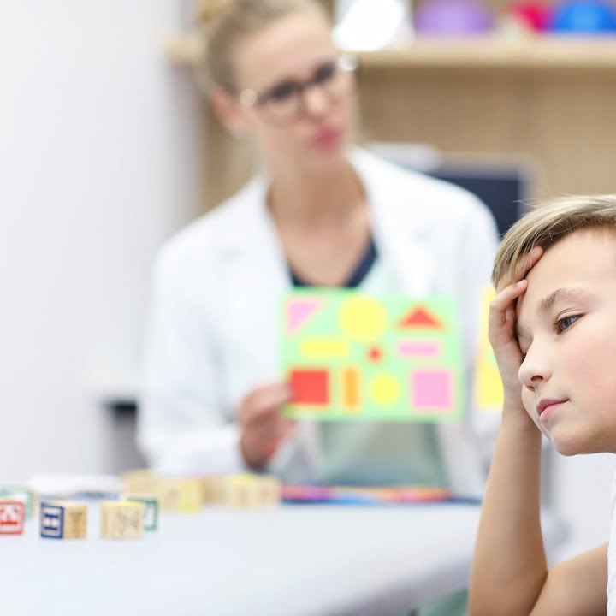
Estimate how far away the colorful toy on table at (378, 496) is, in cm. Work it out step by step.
Opposite edges: (280, 498), (477, 502)
Physical size ≈ 23.5 cm
Size in the image = √((477 - 280)² + (502 - 498)²) = 197 px
Focal length ≈ 2670 px
Distance from the camera = focal length × physical size / size in the image = 2670 × 23.5 / 197 = 318.5 cm
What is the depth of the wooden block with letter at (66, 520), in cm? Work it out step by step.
Opposite edges: (39, 518), (87, 518)
Physical size ≈ 5.0 cm
Size in the image = 87 - 39 = 48 px
Distance from the camera = focal length × physical size / size in the image = 2670 × 5.0 / 48 = 278.1 cm
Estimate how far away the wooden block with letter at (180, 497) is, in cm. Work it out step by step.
Opposite edges: (157, 495), (203, 495)
Physical size ≈ 5.1 cm
Size in the image = 203 - 157 = 46 px
Distance from the camera = focal length × physical size / size in the image = 2670 × 5.1 / 46 = 296.0 cm
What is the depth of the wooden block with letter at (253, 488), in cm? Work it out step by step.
Opposite edges: (221, 490), (280, 490)
Physical size ≈ 6.8 cm
Size in the image = 280 - 221 = 59 px
Distance from the camera = focal length × physical size / size in the image = 2670 × 6.8 / 59 = 307.7 cm
